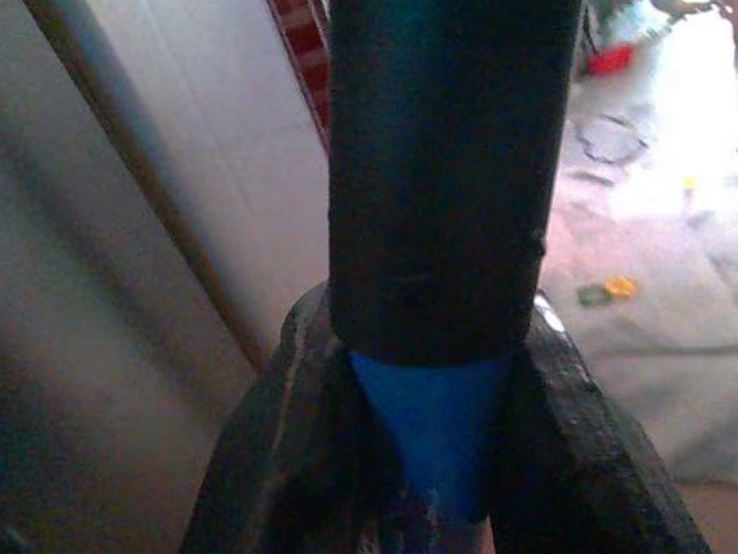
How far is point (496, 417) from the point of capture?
68 mm

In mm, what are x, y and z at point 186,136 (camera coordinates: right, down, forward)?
(-284, -220, 863)

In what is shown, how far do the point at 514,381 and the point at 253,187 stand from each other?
2.758ft

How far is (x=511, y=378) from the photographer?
0.067m

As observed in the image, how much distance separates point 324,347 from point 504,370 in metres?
0.022

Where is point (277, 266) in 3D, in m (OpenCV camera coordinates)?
(-0.155, -0.018, 0.944)

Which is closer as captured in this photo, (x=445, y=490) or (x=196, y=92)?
(x=445, y=490)

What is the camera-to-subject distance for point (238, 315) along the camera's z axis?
1013 mm

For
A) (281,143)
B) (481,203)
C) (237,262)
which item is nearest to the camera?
(481,203)

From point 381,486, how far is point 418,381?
0.018 m

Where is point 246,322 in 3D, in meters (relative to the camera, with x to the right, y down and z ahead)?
(-0.226, 0.083, 1.028)

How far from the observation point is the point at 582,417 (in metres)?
0.061

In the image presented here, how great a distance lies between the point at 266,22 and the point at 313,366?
0.737m

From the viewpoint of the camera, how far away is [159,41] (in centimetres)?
78.6

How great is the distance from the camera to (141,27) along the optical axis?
0.783 m

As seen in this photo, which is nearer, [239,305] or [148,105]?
[148,105]

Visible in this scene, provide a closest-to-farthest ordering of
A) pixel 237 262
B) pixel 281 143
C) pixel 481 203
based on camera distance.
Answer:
pixel 481 203, pixel 281 143, pixel 237 262

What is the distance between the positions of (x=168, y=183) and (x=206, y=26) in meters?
0.278

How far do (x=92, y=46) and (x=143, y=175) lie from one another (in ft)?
0.631

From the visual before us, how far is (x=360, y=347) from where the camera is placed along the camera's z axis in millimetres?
64

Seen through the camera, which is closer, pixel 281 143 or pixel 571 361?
pixel 571 361

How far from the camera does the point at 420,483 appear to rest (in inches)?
2.76

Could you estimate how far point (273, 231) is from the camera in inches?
35.66
